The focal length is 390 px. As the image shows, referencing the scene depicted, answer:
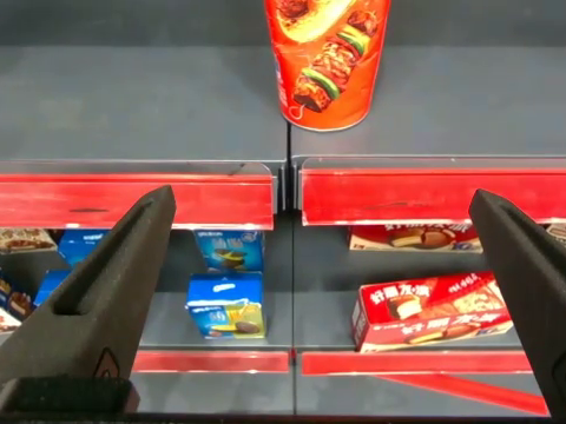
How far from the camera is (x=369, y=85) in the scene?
0.883 feet

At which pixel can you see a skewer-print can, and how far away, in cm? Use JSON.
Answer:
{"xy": [328, 59], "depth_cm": 24.4}

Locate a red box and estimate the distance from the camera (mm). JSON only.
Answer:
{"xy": [435, 312], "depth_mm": 483}

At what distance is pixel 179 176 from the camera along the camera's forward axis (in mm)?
266

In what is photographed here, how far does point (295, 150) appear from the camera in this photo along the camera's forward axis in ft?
0.90

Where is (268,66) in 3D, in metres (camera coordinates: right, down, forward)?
(-0.012, -0.126, 0.334)

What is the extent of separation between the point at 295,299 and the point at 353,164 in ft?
1.21

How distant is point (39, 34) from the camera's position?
360 mm

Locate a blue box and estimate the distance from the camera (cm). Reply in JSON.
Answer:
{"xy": [222, 307], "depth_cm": 47.9}

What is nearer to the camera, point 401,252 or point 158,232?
point 158,232

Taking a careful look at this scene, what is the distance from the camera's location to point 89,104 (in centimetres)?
30.4

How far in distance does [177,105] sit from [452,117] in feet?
0.69

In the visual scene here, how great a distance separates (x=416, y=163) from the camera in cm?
26.3

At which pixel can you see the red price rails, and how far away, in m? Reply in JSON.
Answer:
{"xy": [99, 193], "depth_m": 0.271}

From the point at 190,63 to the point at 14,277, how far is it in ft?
1.61

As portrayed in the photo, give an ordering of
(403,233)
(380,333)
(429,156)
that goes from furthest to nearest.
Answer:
(403,233) > (380,333) > (429,156)

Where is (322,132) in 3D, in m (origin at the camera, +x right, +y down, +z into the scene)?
(0.030, -0.059, 0.284)

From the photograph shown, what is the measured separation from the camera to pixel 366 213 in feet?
0.87

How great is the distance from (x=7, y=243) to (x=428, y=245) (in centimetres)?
67.5

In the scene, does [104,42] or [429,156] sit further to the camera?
[104,42]

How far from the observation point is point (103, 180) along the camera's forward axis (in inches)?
10.45
